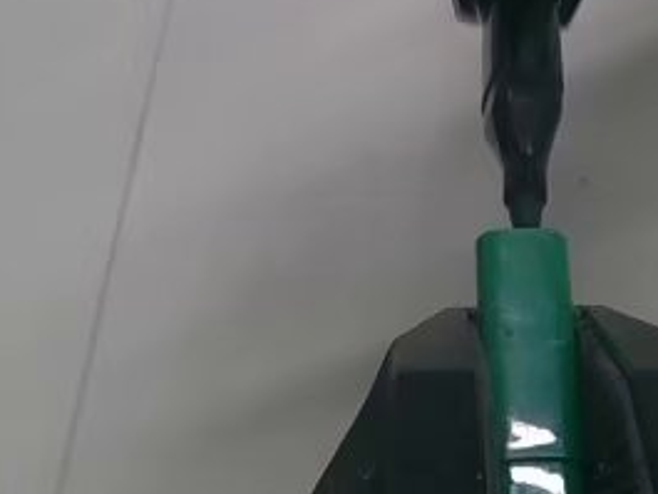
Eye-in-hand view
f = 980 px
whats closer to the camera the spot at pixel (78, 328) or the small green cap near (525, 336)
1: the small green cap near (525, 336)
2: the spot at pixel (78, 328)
1
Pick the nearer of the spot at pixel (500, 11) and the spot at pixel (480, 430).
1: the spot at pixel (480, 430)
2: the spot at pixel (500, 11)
1
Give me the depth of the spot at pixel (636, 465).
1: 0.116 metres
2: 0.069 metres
2
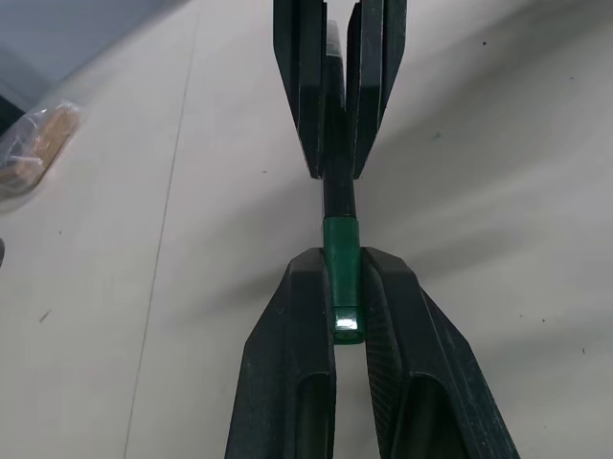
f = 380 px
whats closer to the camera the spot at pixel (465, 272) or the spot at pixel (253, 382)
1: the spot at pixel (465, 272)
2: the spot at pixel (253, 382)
2
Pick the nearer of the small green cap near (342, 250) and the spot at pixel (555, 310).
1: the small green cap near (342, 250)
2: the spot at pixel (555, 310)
1
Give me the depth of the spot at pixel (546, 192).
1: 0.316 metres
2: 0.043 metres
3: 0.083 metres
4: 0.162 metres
4
